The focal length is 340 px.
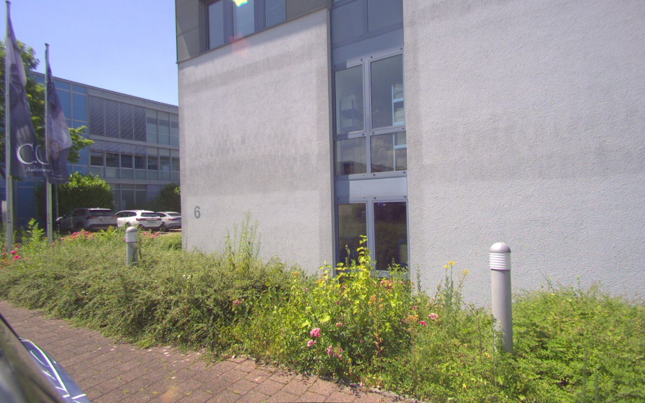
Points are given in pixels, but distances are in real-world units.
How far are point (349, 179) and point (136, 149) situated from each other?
29.6m

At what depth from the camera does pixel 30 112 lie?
8.39 metres

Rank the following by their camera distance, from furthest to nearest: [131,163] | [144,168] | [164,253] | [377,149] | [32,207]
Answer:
[131,163] > [144,168] > [32,207] > [377,149] > [164,253]

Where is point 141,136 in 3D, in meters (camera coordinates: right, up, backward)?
(-16.99, 6.04, -32.34)

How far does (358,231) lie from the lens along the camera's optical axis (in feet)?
28.1

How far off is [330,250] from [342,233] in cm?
68

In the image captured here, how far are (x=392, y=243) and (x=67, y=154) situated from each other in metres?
10.4

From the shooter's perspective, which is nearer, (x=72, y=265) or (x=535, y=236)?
(x=72, y=265)

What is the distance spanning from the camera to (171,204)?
30.2 meters

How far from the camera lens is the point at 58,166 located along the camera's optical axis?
10106 millimetres

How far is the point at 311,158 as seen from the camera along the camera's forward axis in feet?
27.6

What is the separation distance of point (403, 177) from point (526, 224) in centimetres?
248

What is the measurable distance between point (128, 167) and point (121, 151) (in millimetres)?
6081

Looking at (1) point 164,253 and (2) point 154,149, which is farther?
(2) point 154,149

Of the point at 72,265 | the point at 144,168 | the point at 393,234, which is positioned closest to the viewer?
the point at 72,265

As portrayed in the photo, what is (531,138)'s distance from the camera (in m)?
6.01

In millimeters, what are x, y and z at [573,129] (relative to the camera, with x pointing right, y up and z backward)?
(4342, 1163, -5679)

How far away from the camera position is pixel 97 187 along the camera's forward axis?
81.2 ft

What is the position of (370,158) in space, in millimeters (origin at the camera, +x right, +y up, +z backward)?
(1234, 951, -7754)

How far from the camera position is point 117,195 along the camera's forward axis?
99.1 ft

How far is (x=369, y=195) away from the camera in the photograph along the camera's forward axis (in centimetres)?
780

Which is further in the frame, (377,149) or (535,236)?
(377,149)

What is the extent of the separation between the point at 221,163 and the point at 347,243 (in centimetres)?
448
